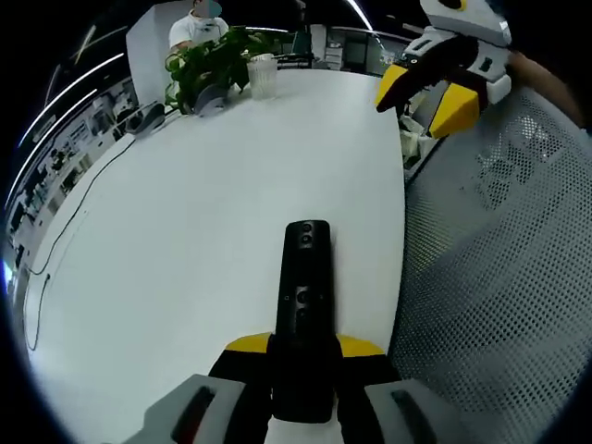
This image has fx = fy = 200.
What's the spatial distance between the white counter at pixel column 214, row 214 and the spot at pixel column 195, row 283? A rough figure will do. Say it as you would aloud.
eight centimetres
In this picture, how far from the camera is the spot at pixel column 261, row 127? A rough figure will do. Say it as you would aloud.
thirty-three centimetres
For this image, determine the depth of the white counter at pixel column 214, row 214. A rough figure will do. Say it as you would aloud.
twenty centimetres
